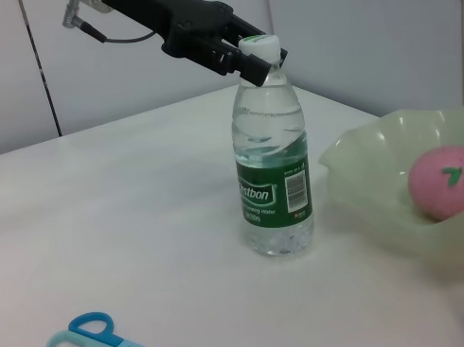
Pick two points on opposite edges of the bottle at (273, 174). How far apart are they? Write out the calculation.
Physical size ~ 17.7 cm
Edges: (258, 36), (282, 254)
Apparent size = sqrt((282 - 258)**2 + (254 - 36)**2) = 219 px
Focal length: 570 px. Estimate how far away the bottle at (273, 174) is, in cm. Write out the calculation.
Distance from the camera = focal length * physical size / apparent size = 570 * 17.7 / 219 = 46.1 cm
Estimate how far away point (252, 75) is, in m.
0.421
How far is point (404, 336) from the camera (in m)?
0.380
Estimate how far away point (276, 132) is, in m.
0.437
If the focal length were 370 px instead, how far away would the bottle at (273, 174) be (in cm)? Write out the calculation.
Distance from the camera = focal length * physical size / apparent size = 370 * 17.7 / 219 = 29.9 cm
